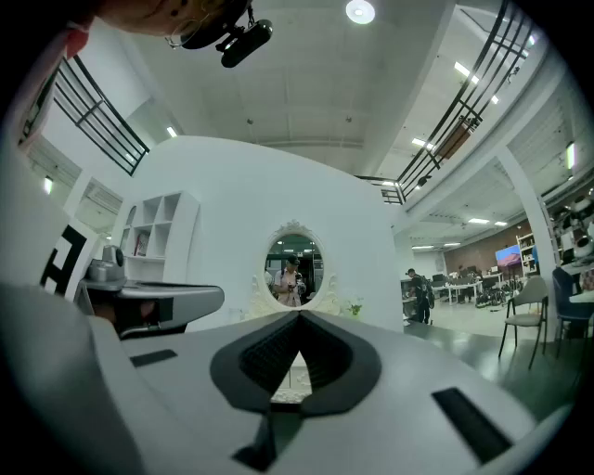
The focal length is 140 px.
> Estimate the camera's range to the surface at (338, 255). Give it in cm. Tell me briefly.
Around 107.4 cm.
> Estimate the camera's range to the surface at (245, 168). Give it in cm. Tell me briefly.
Around 136.1 cm.
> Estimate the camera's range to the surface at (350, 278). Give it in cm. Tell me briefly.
Around 102.0 cm.
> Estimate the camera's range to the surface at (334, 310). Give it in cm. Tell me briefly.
Around 92.1 cm.
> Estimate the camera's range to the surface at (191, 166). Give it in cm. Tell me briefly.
Around 139.8 cm.
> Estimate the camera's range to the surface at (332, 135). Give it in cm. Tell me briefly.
Around 394.6 cm.
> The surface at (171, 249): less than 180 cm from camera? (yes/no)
yes
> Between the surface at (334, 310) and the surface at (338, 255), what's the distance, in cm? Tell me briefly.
Best guess: 41.3 cm.
